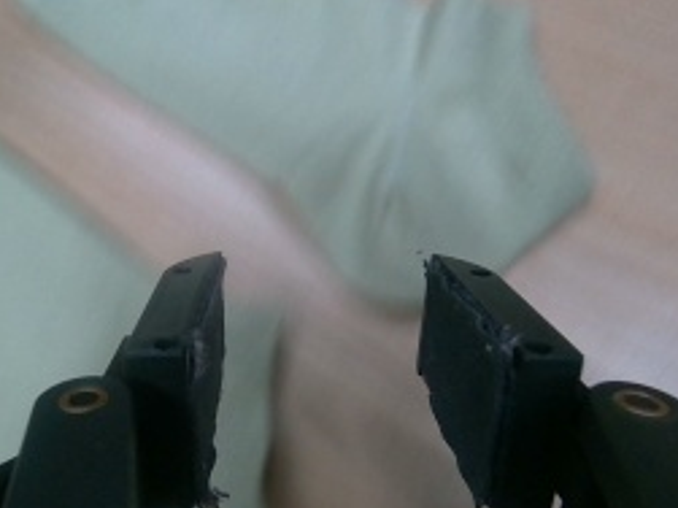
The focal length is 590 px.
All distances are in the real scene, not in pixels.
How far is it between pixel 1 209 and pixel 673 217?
0.612ft

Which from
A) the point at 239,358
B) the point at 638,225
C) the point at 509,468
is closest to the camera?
the point at 509,468

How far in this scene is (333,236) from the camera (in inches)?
6.34

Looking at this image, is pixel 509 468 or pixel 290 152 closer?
pixel 509 468

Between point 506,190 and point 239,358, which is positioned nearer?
point 239,358

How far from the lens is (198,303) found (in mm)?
86

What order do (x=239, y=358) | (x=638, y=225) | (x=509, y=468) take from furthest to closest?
(x=638, y=225) → (x=239, y=358) → (x=509, y=468)

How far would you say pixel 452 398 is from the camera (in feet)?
0.30

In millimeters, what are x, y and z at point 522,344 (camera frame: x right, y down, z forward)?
(23, 11, 77)

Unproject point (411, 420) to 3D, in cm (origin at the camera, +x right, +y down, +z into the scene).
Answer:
(1.7, 4.0, 14.4)

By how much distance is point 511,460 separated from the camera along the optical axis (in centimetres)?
7.8

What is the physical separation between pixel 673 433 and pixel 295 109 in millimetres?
134

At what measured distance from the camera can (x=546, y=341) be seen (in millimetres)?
77

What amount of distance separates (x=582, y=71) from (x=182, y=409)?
0.534 ft

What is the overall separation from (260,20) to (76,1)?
6.3 centimetres

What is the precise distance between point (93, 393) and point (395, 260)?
10.2 centimetres

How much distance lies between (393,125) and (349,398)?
80mm

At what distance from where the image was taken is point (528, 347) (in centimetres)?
7.7

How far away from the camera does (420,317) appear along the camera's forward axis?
0.506 feet

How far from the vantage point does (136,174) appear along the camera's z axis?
16.5 centimetres

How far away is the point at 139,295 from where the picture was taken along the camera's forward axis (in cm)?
15.1

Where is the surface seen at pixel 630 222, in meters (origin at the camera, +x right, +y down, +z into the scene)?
(0.077, -0.008, 0.168)

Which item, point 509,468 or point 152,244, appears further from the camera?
point 152,244
